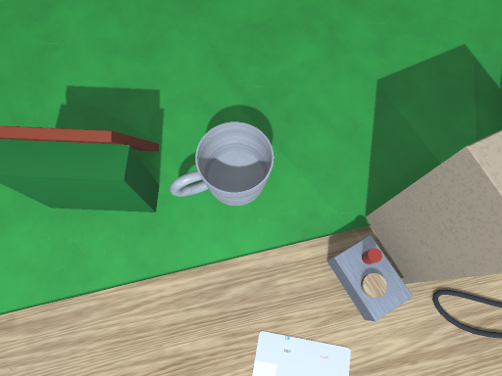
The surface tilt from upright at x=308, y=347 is 90°.
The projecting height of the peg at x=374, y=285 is 0.007 meters.
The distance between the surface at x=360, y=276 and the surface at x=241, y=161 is 0.166 meters.
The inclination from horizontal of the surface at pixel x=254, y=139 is 85°.
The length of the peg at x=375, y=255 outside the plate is 0.018 meters.
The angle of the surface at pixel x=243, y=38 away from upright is 90°.
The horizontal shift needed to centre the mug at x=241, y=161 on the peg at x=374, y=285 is 0.168 meters.
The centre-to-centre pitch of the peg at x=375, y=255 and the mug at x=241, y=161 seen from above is 0.151 meters.
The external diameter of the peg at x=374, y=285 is 0.021 meters.
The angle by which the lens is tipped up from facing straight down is 18°.
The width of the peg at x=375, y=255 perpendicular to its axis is 0.012 meters.
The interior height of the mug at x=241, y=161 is 0.053 meters.
